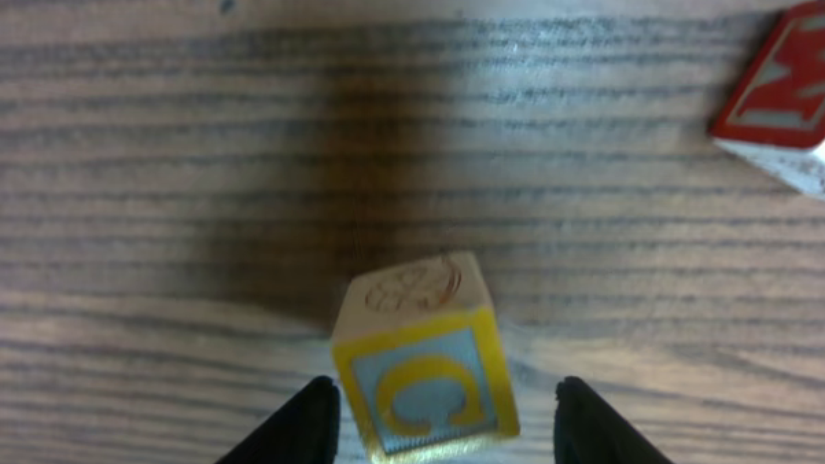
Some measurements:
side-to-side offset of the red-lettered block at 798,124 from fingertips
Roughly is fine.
Compared with the fingertips, the red-lettered block at 798,124 sits off to the side by 6 centimeters right.
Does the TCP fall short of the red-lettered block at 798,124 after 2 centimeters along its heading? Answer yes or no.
No
